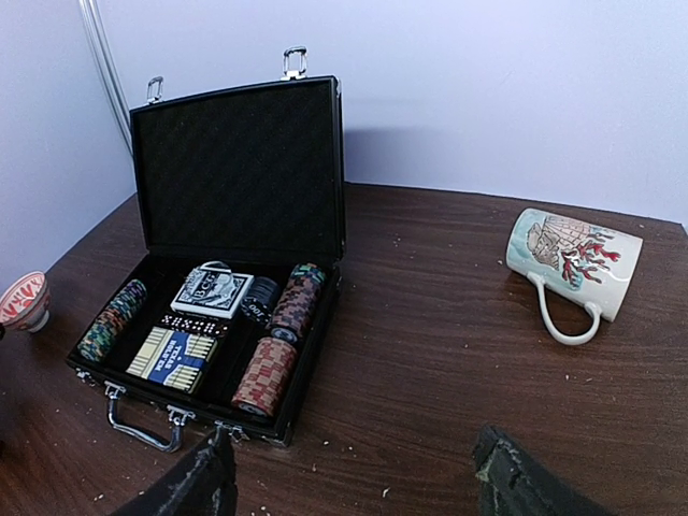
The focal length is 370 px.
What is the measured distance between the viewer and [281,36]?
0.504m

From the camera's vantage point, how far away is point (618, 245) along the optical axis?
0.945 ft

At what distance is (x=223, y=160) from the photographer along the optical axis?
416 mm

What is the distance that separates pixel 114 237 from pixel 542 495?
2.452 ft

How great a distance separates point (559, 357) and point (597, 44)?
404 millimetres

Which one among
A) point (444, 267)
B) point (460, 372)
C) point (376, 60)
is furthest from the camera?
point (376, 60)

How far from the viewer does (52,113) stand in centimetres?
55.0

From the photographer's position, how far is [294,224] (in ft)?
1.381

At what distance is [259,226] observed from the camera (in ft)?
1.420

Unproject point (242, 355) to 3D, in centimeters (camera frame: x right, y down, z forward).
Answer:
(-10.9, 10.2, 35.3)

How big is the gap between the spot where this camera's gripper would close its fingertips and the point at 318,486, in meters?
0.207

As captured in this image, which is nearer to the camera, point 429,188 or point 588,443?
point 588,443

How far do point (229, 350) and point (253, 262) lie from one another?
4.72 inches

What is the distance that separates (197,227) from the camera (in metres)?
0.456

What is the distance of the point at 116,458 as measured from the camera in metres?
0.271

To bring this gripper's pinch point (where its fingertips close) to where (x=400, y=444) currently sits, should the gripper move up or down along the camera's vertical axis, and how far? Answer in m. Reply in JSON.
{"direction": "down", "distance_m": 0.102}

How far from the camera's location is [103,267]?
53.2 centimetres

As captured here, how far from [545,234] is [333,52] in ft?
1.311

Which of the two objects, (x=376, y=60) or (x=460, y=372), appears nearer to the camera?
(x=460, y=372)

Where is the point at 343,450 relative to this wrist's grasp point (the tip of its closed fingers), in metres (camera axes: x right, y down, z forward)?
(-0.006, 0.108, 0.182)

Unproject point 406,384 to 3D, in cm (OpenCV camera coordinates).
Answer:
(5.3, 11.7, 31.7)

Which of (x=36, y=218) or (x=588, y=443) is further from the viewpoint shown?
(x=36, y=218)

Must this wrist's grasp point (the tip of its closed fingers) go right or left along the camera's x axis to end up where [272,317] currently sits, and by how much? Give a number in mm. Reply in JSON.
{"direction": "left", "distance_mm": 76}

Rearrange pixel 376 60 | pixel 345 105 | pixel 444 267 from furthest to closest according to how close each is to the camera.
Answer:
1. pixel 345 105
2. pixel 376 60
3. pixel 444 267

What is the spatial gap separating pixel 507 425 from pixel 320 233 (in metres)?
0.281

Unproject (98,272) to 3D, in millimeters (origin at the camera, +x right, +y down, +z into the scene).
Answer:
(-430, 29, 523)

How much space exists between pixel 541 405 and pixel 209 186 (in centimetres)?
44.1
